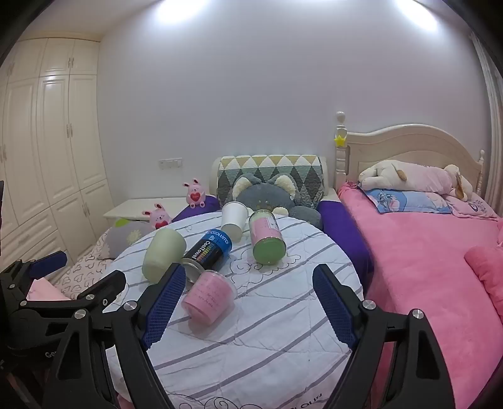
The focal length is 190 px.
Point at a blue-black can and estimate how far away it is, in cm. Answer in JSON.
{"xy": [209, 252], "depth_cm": 34.3}
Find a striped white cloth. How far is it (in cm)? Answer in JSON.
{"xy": [267, 330], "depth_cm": 23.6}
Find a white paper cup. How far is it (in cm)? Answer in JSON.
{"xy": [233, 220], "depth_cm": 45.9}
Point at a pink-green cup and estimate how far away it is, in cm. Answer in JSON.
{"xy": [267, 241], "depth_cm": 35.5}
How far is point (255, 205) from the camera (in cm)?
103.5
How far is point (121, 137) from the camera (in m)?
1.445
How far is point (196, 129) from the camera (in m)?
1.295
